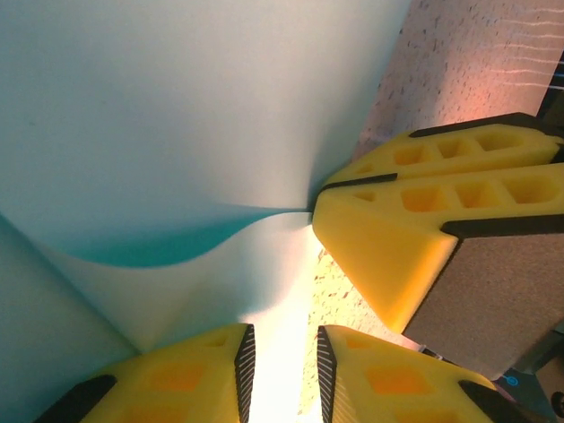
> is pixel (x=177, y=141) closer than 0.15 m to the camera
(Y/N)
Y
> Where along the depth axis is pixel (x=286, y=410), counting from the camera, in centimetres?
15.1
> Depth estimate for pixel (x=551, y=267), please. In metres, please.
0.073
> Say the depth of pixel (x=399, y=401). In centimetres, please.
5.6
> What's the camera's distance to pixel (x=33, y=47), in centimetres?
4.2
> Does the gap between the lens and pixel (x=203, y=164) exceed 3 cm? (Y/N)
Y
